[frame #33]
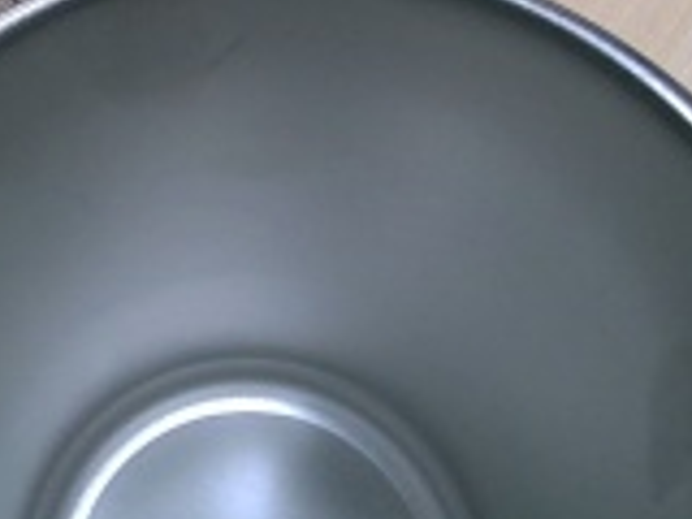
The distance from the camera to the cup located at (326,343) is 12.0 cm.
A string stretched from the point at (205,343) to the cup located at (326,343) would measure 1.5 cm.
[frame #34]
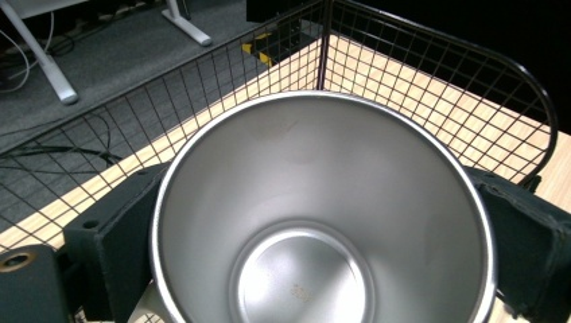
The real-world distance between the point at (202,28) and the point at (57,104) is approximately 90.8 cm.
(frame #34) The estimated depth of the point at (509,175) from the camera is 33.1 cm.
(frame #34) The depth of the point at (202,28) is 179.9 cm.
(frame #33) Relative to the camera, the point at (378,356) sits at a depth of 11.9 cm.
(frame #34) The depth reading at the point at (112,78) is 144.7 cm.
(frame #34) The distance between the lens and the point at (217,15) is 191.0 cm.
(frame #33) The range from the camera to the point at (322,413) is 12.3 cm.
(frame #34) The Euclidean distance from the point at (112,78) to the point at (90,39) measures 45.8 cm.
